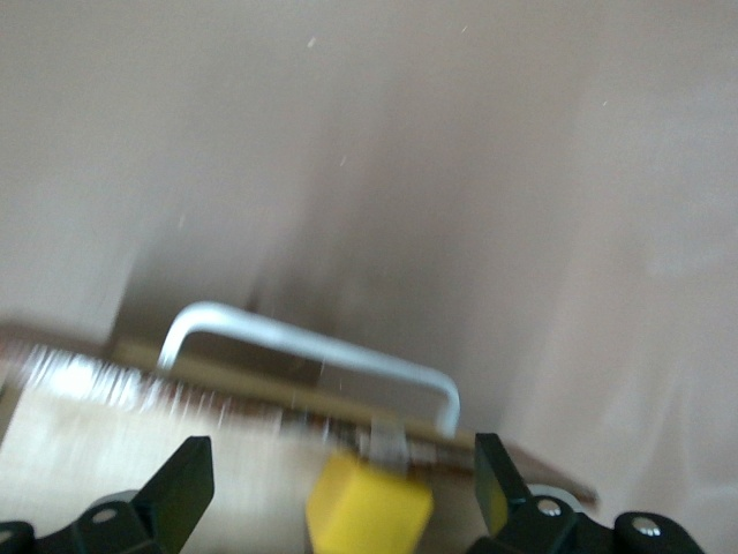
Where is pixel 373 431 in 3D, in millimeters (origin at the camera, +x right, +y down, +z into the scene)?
(0, 81, 242)

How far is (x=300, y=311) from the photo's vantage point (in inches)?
15.24

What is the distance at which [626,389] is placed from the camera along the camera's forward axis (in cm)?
48.0

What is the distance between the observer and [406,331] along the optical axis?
41.3 cm

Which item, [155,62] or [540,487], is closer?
[540,487]

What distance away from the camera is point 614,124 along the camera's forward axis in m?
0.469

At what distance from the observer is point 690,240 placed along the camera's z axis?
0.499m

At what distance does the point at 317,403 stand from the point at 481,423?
238 millimetres

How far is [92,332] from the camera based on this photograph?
344 mm

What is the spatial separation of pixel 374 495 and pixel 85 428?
0.566 feet

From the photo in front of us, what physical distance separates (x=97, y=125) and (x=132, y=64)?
5.6 cm

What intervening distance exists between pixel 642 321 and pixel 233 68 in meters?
0.479

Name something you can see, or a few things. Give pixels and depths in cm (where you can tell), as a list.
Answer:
- handle (313, 344)
- pale drawer floor (105, 439): 26.3 cm
- yellow block (367, 510): 23.5 cm

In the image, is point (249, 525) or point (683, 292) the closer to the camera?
point (249, 525)

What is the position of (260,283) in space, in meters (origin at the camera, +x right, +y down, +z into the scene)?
(-0.095, 0.001, 0.377)

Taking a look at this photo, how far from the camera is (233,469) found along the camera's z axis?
276 mm

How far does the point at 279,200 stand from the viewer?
380mm

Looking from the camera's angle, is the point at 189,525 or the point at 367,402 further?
the point at 367,402
